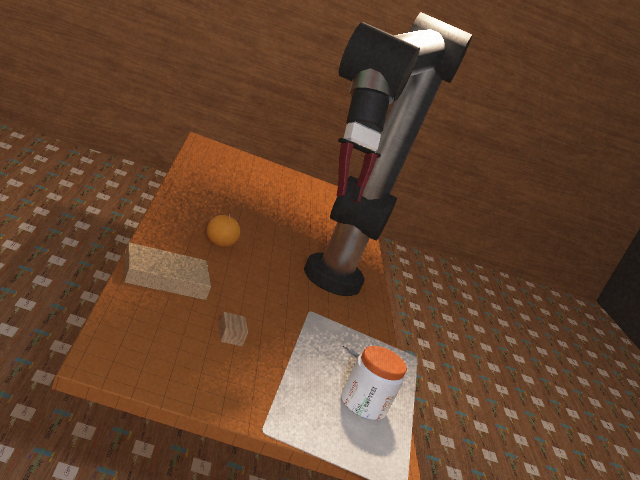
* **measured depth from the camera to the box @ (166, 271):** 5.0 feet
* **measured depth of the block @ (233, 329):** 4.7 feet
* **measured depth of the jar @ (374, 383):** 4.4 feet
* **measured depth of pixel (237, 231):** 5.8 feet
